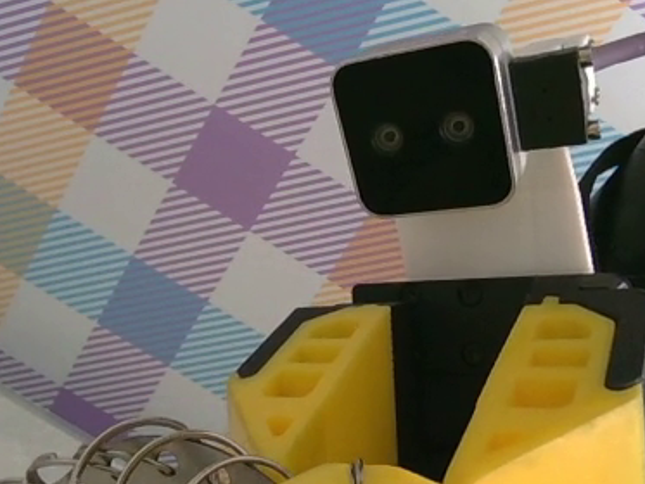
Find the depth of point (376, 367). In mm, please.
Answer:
Approximately 152 mm.
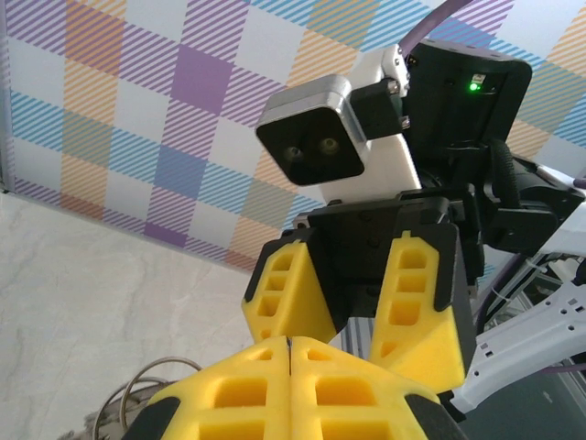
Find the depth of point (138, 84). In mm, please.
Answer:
Approximately 597 mm.
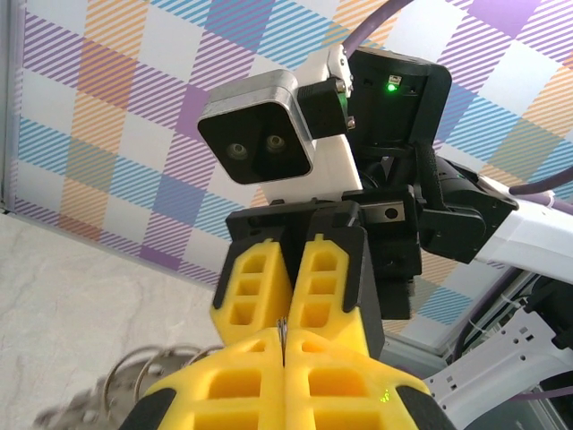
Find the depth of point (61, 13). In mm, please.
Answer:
Approximately 544 mm.
